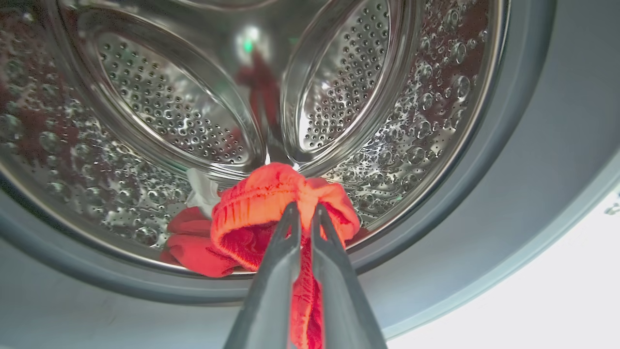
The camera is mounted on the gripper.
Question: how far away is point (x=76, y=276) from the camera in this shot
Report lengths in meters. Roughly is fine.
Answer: It's roughly 0.16 m from the lens.

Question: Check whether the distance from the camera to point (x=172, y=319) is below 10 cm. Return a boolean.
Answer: False

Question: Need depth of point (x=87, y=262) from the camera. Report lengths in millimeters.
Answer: Looks like 177 mm.

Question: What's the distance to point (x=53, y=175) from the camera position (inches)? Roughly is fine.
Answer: Around 9 in.

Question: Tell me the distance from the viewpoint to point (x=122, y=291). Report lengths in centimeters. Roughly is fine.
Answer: Maybe 18 cm.

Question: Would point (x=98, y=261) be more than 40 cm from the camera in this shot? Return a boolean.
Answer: False

